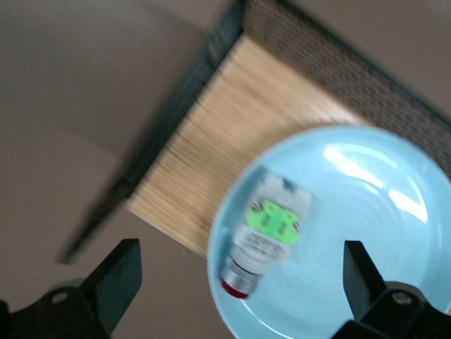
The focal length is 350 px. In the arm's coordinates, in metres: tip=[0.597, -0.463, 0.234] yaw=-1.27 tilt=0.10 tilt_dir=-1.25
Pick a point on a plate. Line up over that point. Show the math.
Plate: pixel (382, 194)
Where the gripper would land: (238, 212)
Gap right in the image: about 0.104 m
Gap up in the image: about 0.007 m
Image right, in the arm's axes = (cos(yaw), sin(yaw)) = (cos(-1.27), sin(-1.27)) = (0.296, -0.955)
Image up, in the arm's axes = (-sin(yaw), cos(yaw)) = (0.955, 0.296)
Move = gap right * image right + gap up * image up = 0.104 * (0.296, -0.955) + 0.007 * (0.955, 0.296) = (0.037, -0.097) m
Goal = tip + move = (0.597, -0.463) + (0.037, -0.097) = (0.634, -0.560) m
Length of the move = sqrt(0.037^2 + (-0.097)^2) = 0.104 m
Lined up before moving (within 0.02 m)? 0.104 >= 0.02, so no
